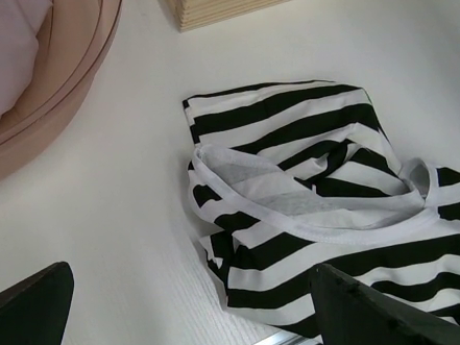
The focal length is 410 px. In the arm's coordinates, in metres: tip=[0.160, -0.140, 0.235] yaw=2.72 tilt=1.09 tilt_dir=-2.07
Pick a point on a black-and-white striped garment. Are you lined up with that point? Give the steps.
Black-and-white striped garment: at (300, 181)
Where the gripper would land if lowered vertically: (161, 296)
Offset right in the picture: about 0.123 m
Offset up in the picture: about 0.104 m
Picture right, in the arm's axes = (cos(yaw), sin(yaw)) = (cos(2.72), sin(2.72)) = (-0.912, 0.409)
Picture up, in the arm's axes = (-sin(yaw), cos(yaw)) = (-0.409, -0.912)
Move = offset right * picture right + offset up * picture up = 0.123 * (-0.912, 0.409) + 0.104 * (-0.409, -0.912) = (-0.155, -0.045) m
Goal = tip + move = (0.160, -0.140) + (-0.155, -0.045) = (0.005, -0.185) m
Length of the move = sqrt((-0.155)^2 + (-0.045)^2) = 0.161 m
Lined up (within 0.02 m)? 0.161 >= 0.02, so no
